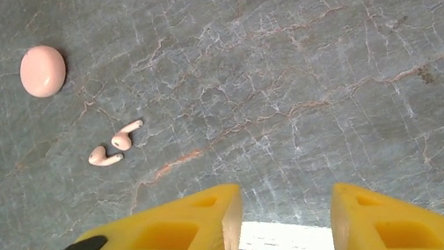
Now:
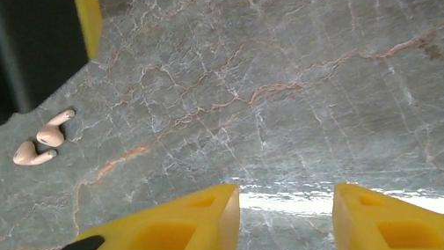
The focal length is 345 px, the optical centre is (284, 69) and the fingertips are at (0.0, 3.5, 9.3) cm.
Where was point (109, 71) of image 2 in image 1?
[176, 89]
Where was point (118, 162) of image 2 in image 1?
[175, 164]
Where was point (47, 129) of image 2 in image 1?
[120, 135]
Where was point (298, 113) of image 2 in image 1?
[325, 124]
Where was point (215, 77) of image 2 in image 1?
[262, 95]
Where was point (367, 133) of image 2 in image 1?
[378, 140]
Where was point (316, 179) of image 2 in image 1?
[339, 177]
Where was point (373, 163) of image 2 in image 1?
[383, 164]
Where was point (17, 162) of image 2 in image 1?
[91, 162]
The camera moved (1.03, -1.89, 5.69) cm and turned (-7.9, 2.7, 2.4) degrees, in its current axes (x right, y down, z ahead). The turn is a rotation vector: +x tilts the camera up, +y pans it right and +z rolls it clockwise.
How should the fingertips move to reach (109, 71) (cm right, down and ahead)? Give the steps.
In image 1: (176, 89)
Lens distortion: small
With the camera's turn undone = (176, 89) rotated by (7.9, -2.7, -2.4) degrees = (158, 46)
Disparity in x = 158 − 109 = 49 px
Pixels from centre = 158 − 284 = -126 px
Depth = (focal length × move right − pixels from centre × move ahead) / disparity = (345 × 1.03 − (-126) × 5.69) / 49 = (355.35 − (-716.94)) / 49 = 1072.29 / 49 = 21.9 cm
Right of the camera = (x − centre x) × depth / focal length = (109 − 284) × 21.9 / 345 = -11.1 cm
Down from the camera = (y − centre y) × depth / focal length = (71 − 69) × 21.9 / 345 = 0.1 cm
From the fingertips = (right, down, depth) − fingertips = (-11.1, 0.1, 21.9) − (0.0, 3.5, 9.3) = (-11.1, -3.4, 12.6) cm
Would the fingertips close on that exact spot? no
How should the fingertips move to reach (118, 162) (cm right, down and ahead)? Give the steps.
In image 1: (175, 164)
Lens distortion: small
With the camera's turn undone = (175, 164) rotated by (7.9, -2.7, -2.4) degrees = (163, 120)
Disparity in x = 163 − 118 = 45 px
Pixels from centre = 163 − 284 = -121 px
Depth = (focal length × move right − pixels from centre × move ahead) / disparity = (345 × 1.03 − (-121) × 5.69) / 45 = (355.35 − (-688.49)) / 45 = 1043.84 / 45 = 23.2 cm
Right of the camera ≈ -11.3 cm
Down from the camera ≈ 6.3 cm
From the fingertips = (right, down, depth) − fingertips = (-11.3, 6.3, 23.2) − (0.0, 3.5, 9.3) = (-11.3, 2.8, 13.9) cm
Would the fingertips close on that exact spot? no
